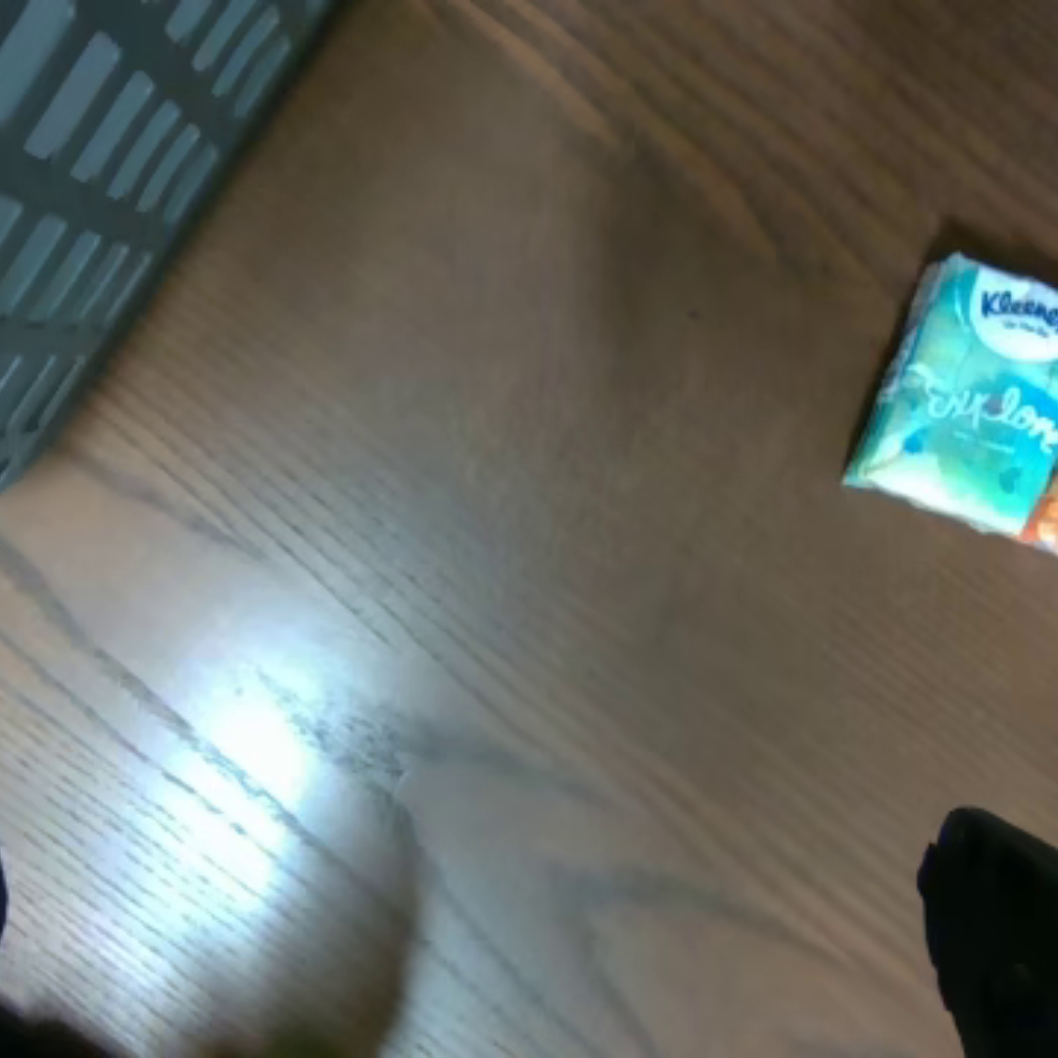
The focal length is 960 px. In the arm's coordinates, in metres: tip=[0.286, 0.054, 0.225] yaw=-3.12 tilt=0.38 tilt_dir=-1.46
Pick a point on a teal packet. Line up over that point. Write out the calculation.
Teal packet: pixel (1006, 339)
Going straight down, the gripper lands at: (477, 576)
Offset right in the image ~ 0.157 m
Offset up in the image ~ 0.078 m
Image right, in the arm's axes = (cos(yaw), sin(yaw)) = (cos(-3.12), sin(-3.12)) = (-1.000, -0.022)
Image up, in the arm's axes = (-sin(yaw), cos(yaw)) = (0.022, -1.000)
Move = offset right * image right + offset up * image up = 0.157 * (-1.000, -0.022) + 0.078 * (0.022, -1.000) = (-0.155, -0.081) m
New position = tip + move = (0.286, 0.054) + (-0.155, -0.081) = (0.131, -0.027) m
Distance to move = sqrt((-0.155)**2 + (-0.081)**2) = 0.175 m
Lined up before moving (within 0.02 m)? 0.175 >= 0.02, so no
